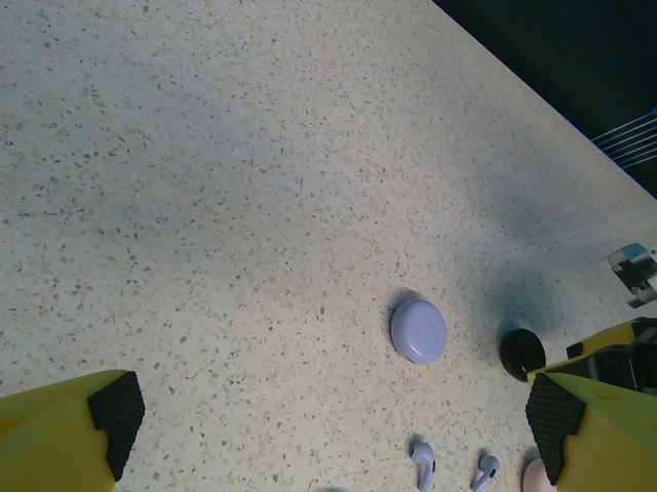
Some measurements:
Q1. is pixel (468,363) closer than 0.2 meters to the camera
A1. no

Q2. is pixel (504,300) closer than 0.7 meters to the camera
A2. yes

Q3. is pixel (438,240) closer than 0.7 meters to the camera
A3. yes

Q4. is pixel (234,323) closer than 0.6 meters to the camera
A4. yes

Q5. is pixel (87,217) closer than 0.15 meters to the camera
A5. no

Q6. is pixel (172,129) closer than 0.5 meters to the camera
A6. yes

